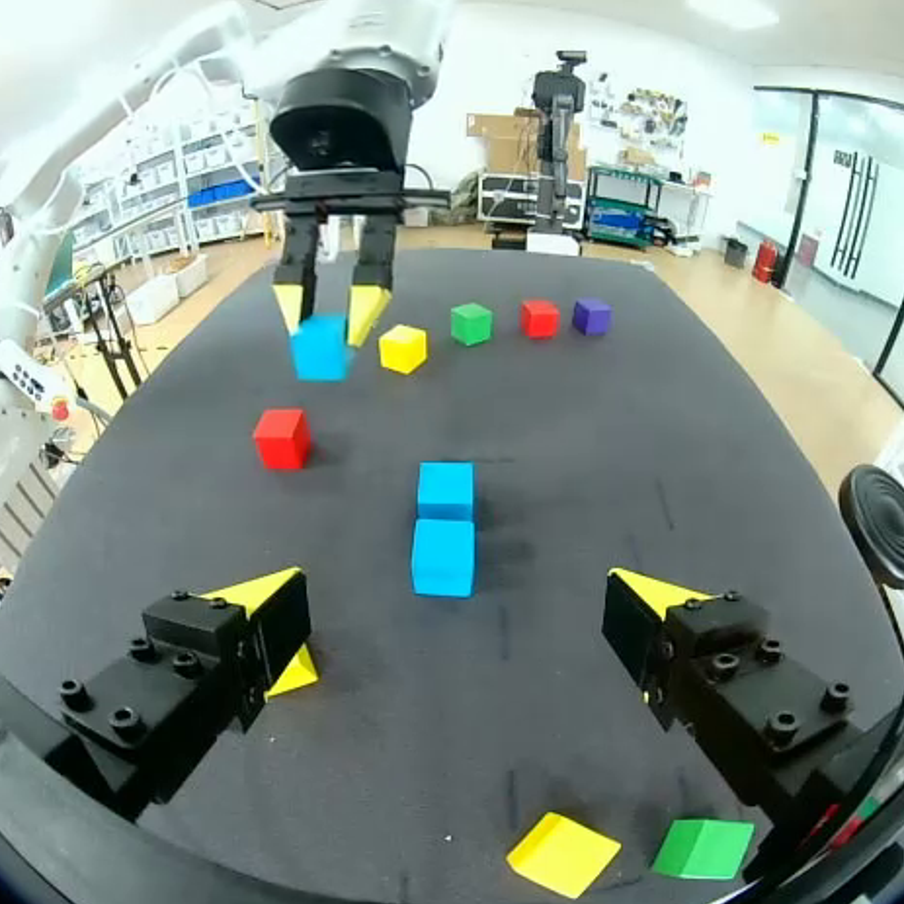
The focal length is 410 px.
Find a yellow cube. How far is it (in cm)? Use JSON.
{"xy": [405, 346], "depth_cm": 34.8}
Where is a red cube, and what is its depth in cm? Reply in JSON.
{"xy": [284, 434], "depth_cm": 25.4}
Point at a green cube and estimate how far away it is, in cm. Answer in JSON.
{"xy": [469, 319], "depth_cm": 38.9}
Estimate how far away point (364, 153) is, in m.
0.194
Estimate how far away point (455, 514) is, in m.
0.222
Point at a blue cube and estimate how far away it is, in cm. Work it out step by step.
Pixel: (444, 547)
Edge pixels: (413, 556), (476, 561)
Size in pixels = sqrt((476 - 413)^2 + (561 - 556)^2) = 63 px
Actual size: about 3.0 cm
Distance = focal length * actual size / size in pixels = 410 * 3.0 / 63 = 19.5 cm
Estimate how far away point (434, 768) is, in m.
0.136
